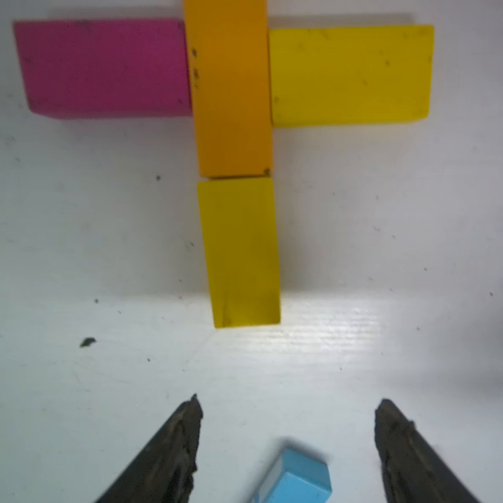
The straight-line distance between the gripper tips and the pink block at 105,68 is 5.2 inches.
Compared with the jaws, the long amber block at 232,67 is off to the left.
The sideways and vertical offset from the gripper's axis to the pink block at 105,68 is 2.6 inches left and 3.8 inches up.
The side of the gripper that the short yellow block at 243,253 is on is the left.
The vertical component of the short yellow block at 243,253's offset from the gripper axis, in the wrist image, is 1.3 inches up.
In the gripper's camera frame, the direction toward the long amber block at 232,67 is up.
